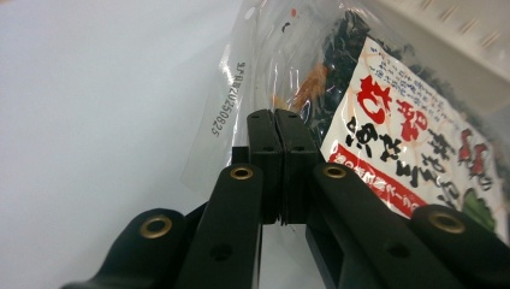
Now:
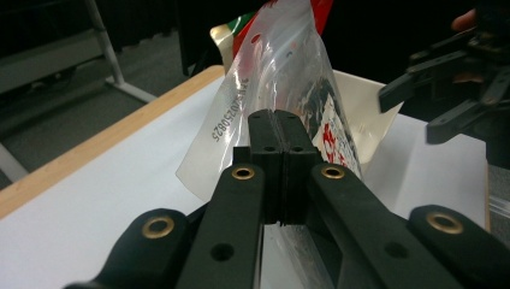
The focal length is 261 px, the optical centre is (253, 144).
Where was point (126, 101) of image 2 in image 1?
out of view
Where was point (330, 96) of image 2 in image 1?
moved
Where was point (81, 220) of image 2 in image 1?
[26, 71]
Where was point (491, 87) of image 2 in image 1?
out of view
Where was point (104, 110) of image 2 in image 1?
out of view
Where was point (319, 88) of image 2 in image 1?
moved
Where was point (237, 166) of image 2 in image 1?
on the gripper
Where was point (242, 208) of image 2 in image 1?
on the gripper
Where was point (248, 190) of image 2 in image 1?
on the gripper
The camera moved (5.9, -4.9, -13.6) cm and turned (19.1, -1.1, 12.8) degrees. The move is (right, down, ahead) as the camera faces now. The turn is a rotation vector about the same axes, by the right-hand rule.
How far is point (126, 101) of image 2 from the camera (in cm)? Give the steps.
Same point in image 1: out of view, so can't triangulate
Estimated depth ≈ 169.5 cm
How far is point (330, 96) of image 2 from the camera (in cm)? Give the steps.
Same point in image 1: it moved, so can't triangulate
Estimated depth ≈ 15.5 cm
